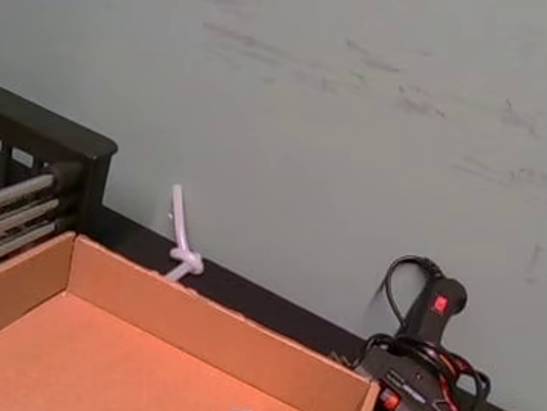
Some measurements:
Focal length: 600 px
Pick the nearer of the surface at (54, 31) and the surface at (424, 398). surface at (424, 398)
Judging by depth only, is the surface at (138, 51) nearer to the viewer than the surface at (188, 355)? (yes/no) No.
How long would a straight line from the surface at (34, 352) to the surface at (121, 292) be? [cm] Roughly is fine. 6
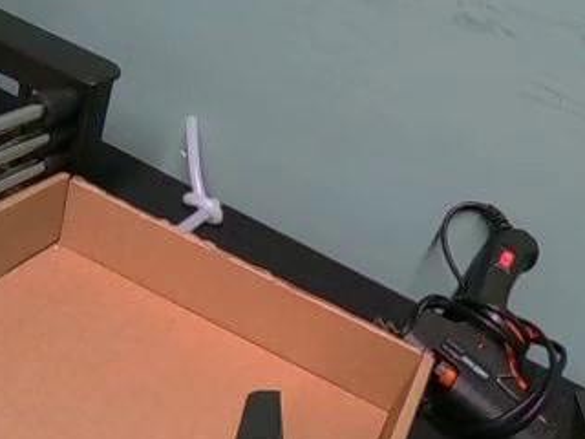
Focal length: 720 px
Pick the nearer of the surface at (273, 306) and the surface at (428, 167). surface at (273, 306)
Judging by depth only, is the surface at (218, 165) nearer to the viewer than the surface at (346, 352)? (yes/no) No.
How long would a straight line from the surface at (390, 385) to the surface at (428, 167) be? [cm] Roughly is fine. 13
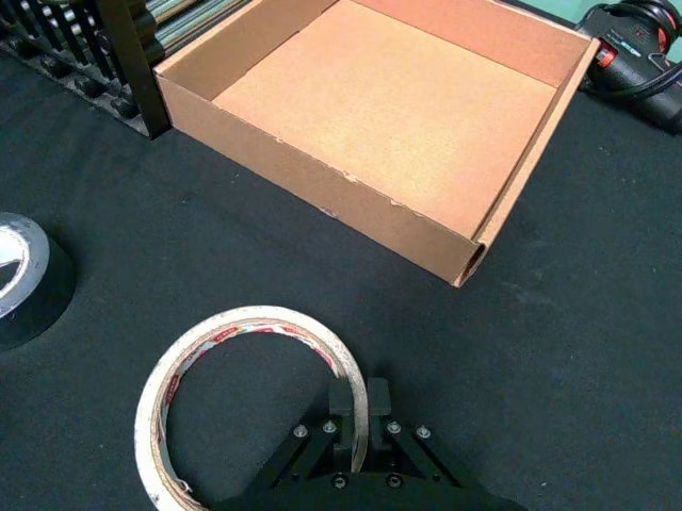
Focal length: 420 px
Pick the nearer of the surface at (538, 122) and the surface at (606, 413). surface at (606, 413)
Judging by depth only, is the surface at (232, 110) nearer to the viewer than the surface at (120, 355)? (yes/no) No.
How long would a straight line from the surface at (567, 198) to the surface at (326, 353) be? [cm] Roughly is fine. 18
